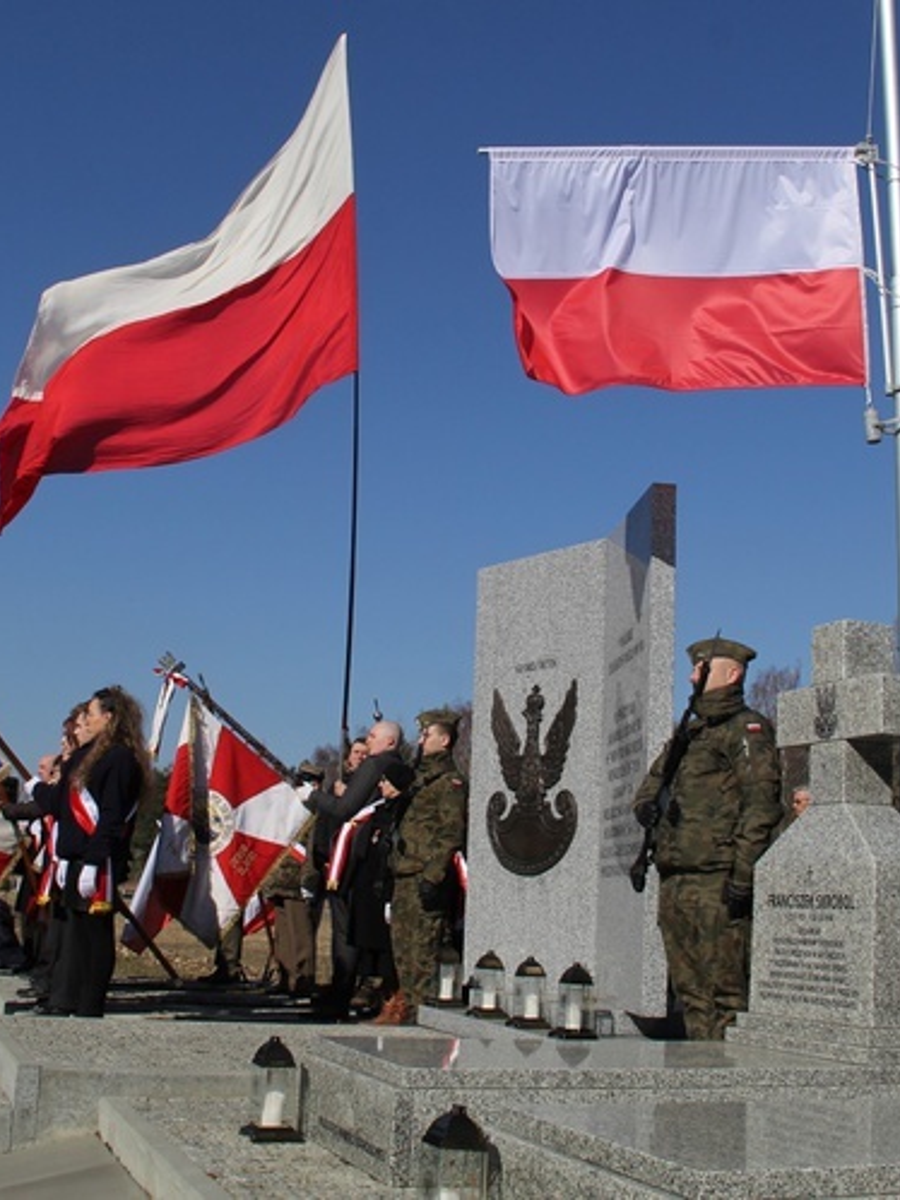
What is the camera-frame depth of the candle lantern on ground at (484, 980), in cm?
891.4
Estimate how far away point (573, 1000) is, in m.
7.465
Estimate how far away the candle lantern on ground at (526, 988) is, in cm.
835.2
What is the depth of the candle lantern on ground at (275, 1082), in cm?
595.7
